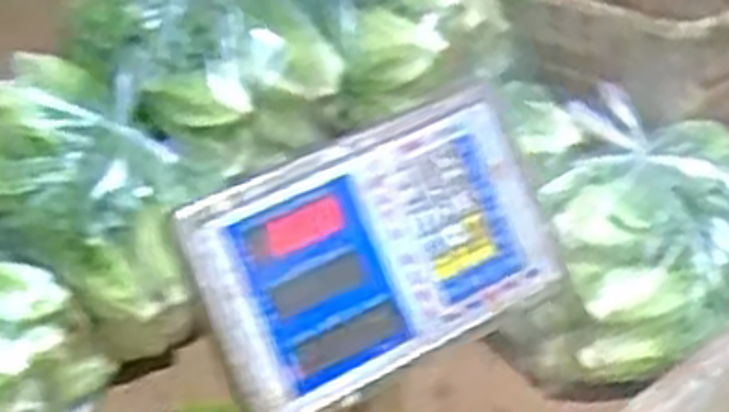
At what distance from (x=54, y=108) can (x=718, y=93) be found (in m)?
1.014

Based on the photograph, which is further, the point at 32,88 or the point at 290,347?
the point at 32,88

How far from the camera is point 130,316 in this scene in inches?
63.14

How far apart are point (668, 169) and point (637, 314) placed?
20.2cm

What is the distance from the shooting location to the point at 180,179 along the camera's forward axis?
167.4 cm

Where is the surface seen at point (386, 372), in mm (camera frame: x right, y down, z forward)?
(13, 101, 755)

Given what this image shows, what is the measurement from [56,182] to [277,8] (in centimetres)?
41.4

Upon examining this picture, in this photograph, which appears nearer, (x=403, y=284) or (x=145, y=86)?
(x=403, y=284)

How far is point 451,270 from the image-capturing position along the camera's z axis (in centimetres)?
77.9

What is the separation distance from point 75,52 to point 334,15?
422mm

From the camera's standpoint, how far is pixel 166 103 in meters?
1.682

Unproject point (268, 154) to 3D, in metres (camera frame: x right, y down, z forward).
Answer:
(-0.138, -0.073, 1.775)

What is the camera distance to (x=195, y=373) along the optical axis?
1.710 metres

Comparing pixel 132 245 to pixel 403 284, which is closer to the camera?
pixel 403 284

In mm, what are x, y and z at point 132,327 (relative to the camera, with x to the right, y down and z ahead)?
(-303, 159, 1620)

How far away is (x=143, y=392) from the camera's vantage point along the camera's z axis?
5.554ft

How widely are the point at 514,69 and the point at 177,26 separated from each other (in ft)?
1.789

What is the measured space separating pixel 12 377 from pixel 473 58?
805 millimetres

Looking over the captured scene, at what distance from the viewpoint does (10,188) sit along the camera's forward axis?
1.611 m

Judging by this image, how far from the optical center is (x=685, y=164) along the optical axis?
1692mm

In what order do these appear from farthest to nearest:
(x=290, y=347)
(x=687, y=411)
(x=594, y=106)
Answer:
(x=594, y=106) → (x=687, y=411) → (x=290, y=347)

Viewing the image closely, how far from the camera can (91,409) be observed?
165.1cm

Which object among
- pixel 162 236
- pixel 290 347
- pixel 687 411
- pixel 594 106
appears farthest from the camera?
pixel 594 106
